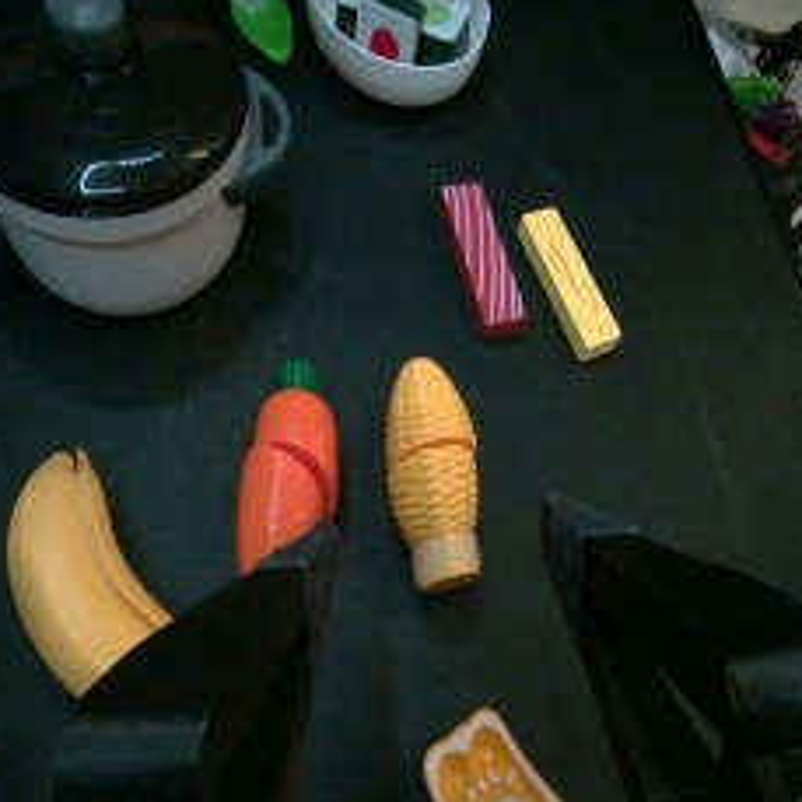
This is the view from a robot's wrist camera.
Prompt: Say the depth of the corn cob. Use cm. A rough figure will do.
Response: 22 centimetres

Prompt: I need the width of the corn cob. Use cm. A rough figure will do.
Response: 4 centimetres

